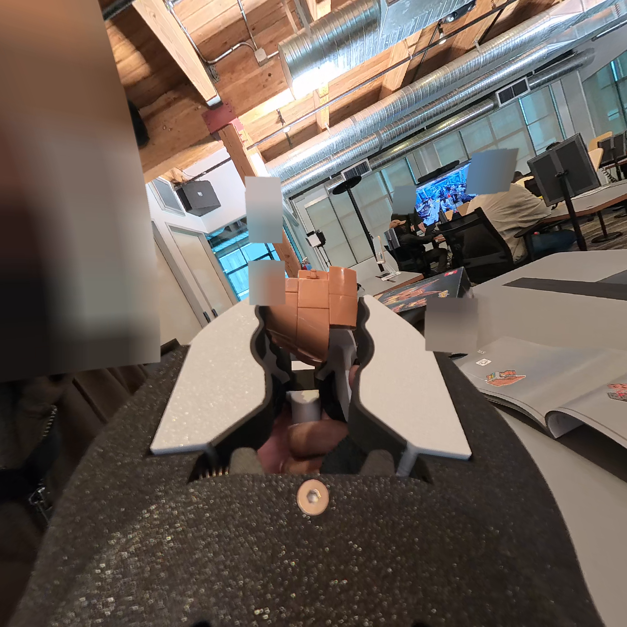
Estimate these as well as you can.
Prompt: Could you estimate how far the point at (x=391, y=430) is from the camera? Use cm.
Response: 6.6 centimetres, roughly.

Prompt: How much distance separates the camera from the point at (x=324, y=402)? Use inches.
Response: Maybe 8.3 inches.

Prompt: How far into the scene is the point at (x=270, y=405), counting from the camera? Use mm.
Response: 74 millimetres, roughly.

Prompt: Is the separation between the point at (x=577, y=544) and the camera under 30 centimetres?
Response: yes

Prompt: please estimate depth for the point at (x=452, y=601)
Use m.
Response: Close to 0.039 metres.

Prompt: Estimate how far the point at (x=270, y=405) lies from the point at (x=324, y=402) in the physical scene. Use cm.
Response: Just about 14.5 centimetres.

